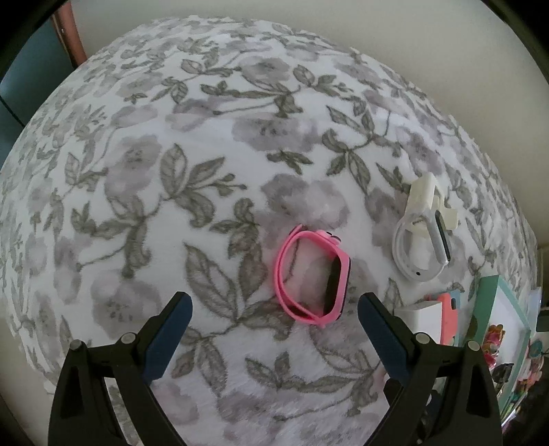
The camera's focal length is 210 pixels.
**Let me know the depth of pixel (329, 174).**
0.167 meters

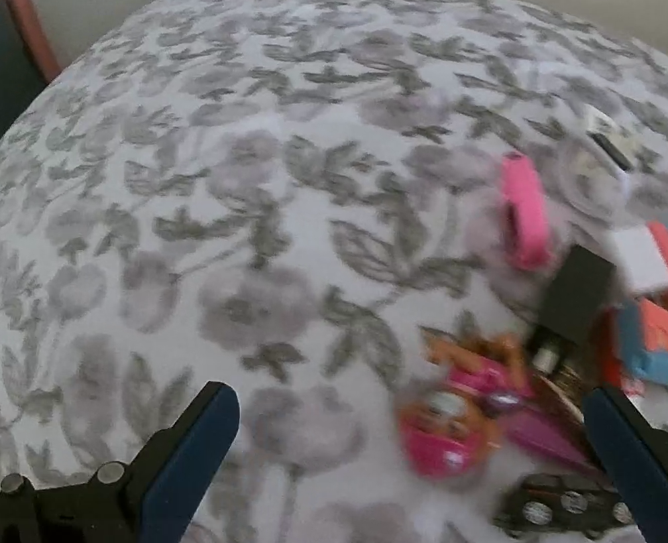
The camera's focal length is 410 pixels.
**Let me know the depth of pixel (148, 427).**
0.214 meters

